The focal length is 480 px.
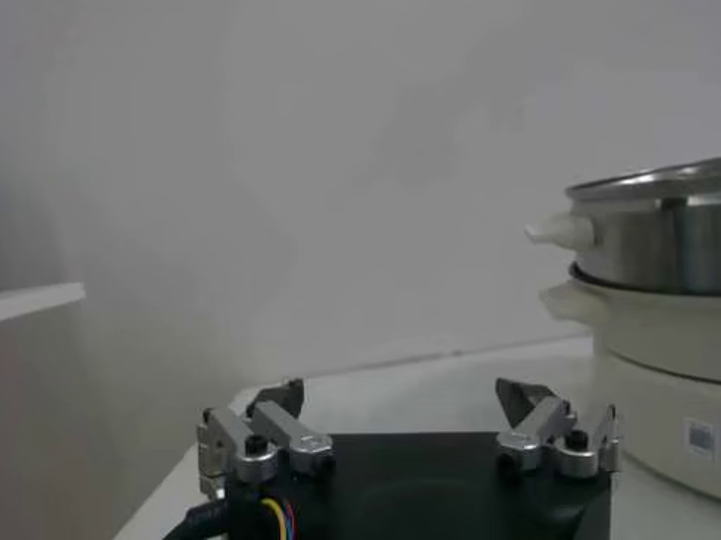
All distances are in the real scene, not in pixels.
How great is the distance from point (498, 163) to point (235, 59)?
0.383 m

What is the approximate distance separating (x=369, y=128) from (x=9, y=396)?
72.7 centimetres

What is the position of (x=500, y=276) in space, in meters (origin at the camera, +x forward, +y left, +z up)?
(0.673, -0.197, -0.009)

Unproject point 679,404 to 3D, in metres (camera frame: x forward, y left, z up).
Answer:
(0.300, -0.205, -0.086)

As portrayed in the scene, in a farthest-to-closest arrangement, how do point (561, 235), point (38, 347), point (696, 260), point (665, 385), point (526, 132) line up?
point (38, 347) > point (526, 132) > point (561, 235) > point (665, 385) > point (696, 260)

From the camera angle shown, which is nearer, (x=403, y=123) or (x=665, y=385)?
(x=665, y=385)

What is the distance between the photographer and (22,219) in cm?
74.0

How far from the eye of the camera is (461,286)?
2.239ft

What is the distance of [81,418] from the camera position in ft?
2.607

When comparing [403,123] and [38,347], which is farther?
[38,347]

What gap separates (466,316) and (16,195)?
692 millimetres

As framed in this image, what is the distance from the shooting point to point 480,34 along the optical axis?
61.8 centimetres

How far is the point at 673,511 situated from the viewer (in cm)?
30.7

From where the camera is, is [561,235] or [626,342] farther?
[561,235]

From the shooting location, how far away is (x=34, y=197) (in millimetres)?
732

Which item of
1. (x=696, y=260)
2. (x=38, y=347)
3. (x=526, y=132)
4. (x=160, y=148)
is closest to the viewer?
(x=696, y=260)

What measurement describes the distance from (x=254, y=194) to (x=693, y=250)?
55.1 cm

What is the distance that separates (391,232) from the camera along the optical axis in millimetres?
680

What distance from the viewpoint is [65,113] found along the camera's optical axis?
2.305ft

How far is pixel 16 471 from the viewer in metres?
0.828

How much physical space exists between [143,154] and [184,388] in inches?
14.06

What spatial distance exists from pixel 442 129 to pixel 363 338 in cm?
31.5

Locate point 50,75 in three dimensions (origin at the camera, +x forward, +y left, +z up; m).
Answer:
(0.695, 0.439, 0.276)
